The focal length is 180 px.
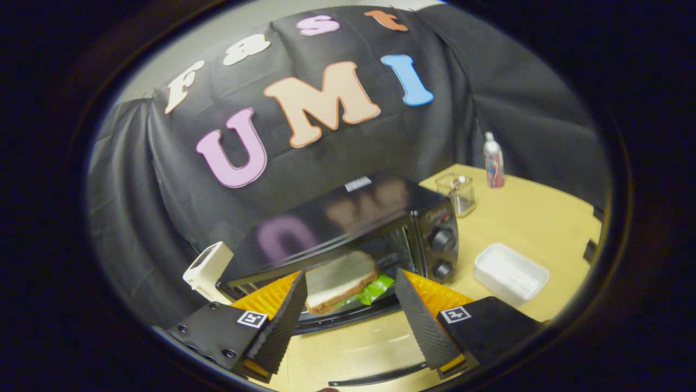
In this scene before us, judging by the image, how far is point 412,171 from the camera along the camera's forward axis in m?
0.716

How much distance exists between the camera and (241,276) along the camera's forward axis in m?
0.155

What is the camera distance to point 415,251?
0.188m

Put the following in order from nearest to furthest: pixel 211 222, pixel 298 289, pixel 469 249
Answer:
pixel 298 289 < pixel 469 249 < pixel 211 222

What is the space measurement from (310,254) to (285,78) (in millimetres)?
699

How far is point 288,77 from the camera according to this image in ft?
1.549

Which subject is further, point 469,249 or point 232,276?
point 469,249

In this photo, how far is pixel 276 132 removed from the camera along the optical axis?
546 millimetres

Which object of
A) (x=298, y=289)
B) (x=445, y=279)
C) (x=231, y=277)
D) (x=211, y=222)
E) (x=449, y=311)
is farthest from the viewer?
(x=211, y=222)

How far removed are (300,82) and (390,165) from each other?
0.522 m

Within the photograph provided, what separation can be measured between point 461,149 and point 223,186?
1078 mm

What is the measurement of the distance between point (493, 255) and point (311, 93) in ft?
2.429

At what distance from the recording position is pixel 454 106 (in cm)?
63.3

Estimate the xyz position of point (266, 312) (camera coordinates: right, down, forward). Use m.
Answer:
(-0.047, 0.069, 0.071)

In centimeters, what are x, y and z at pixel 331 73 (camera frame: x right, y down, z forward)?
(-7.7, -56.7, 50.0)

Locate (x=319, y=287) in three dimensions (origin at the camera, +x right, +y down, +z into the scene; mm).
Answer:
(-44, 133, 218)

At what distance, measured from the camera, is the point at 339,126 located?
1.943 feet

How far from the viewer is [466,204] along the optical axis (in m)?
0.384

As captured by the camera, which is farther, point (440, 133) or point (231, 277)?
point (440, 133)

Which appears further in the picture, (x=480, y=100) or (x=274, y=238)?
(x=480, y=100)

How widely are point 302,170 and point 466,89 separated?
3.189ft

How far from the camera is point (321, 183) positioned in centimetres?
64.9

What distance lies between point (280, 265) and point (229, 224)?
0.638 m
